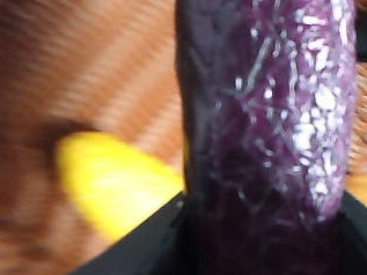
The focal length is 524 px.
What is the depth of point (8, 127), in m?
0.248
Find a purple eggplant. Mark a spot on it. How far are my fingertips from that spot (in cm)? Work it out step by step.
Where the fingertips would meet: at (260, 203), depth ~ 13.3 cm
Purple eggplant: at (270, 119), depth ~ 9.6 cm
Forward = object depth - fingertip depth = 9.6 - 13.3 = -3.7 cm
Right of the fingertips ~ 0.2 cm
Down from the fingertips ~ -2.3 cm
Distance = sqrt(forward**2 + right**2 + down**2) = sqrt((-3.7)**2 + 0.2**2 + (-2.3)**2) = 4.4 cm
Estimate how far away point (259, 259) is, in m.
0.100
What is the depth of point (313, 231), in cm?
10.2
